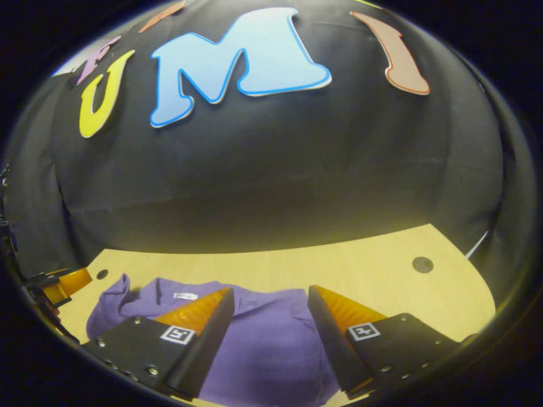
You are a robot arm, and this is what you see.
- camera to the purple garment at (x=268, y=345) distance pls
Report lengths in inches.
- 7.2 in.
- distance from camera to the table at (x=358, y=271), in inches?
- 11.7 in.
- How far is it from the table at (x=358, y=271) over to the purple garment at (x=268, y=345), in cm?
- 22.3 cm.
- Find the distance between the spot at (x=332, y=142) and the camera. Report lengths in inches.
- 11.3 in.
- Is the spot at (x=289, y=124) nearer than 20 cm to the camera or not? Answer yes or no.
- No.
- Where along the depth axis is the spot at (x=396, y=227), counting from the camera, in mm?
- 372 mm.
